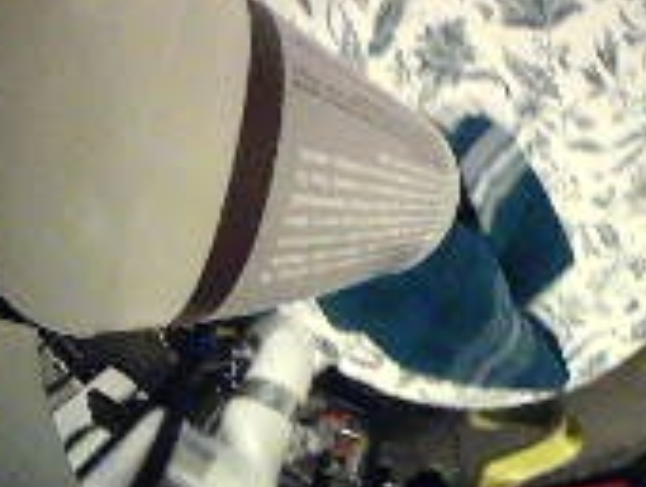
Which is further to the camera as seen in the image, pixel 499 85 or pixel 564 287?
pixel 564 287

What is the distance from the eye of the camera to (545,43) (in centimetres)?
20.7

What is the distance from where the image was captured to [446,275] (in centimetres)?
26.5

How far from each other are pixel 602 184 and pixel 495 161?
0.179 metres

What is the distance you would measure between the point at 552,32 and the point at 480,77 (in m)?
0.112

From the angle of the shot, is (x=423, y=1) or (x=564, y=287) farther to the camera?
(x=564, y=287)

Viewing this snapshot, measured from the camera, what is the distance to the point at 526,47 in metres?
0.216

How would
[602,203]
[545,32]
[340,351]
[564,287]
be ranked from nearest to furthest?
[545,32] → [602,203] → [564,287] → [340,351]

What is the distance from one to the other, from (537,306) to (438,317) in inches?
7.12

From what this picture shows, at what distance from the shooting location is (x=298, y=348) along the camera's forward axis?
499 millimetres

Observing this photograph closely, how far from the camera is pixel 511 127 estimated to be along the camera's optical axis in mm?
261

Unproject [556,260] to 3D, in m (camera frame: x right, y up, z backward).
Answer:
(0.275, -0.045, -0.293)

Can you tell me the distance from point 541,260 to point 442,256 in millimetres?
157

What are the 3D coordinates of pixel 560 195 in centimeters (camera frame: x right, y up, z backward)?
(28.5, 3.2, -28.1)

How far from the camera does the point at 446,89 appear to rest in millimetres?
260

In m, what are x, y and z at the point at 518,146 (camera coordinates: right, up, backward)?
(0.203, 0.084, -0.244)

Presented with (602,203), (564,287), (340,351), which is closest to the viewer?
(602,203)

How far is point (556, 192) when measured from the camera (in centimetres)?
28.1

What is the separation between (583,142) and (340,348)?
0.430 m

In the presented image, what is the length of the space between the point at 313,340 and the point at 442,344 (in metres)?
0.206

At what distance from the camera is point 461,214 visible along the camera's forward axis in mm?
269

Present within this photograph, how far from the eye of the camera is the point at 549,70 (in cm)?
22.1

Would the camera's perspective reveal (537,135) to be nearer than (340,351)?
Yes
